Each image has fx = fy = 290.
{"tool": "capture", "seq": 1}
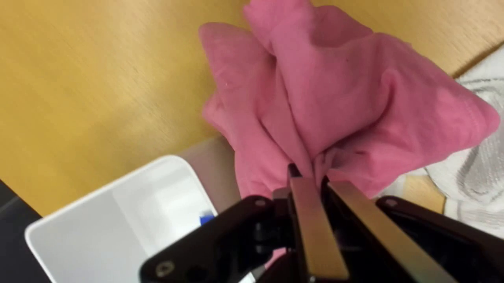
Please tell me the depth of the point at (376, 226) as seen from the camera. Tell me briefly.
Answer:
0.10 m from the camera.
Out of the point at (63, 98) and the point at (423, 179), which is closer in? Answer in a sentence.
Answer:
The nearer one is the point at (423, 179).
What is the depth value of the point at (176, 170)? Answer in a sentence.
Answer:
That's 0.50 m.
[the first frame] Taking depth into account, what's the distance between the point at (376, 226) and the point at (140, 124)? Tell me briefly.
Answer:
Around 0.47 m, point to point.
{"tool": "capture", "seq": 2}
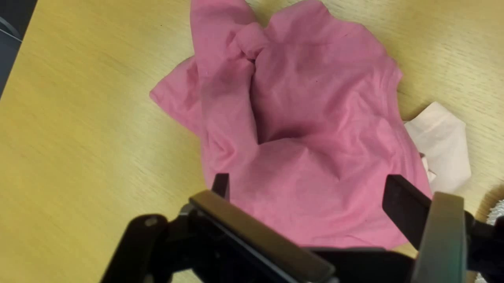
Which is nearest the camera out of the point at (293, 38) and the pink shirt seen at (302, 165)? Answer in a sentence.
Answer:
The pink shirt seen at (302, 165) is nearer.
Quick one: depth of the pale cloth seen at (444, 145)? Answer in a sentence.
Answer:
Its depth is about 0.28 m.
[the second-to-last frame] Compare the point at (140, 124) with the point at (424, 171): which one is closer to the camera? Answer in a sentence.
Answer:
The point at (424, 171) is the nearer one.
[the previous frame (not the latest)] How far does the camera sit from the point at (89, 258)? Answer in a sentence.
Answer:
The camera is 0.47 m from the point at (89, 258).
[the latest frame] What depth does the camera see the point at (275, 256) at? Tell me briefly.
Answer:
0.08 m, roughly.
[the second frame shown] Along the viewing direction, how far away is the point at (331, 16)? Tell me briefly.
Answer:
0.31 m from the camera.
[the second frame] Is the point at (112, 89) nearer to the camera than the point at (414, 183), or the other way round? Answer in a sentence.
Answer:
That would be the point at (414, 183).
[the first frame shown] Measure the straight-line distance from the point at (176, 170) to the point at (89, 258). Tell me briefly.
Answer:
About 0.19 m.
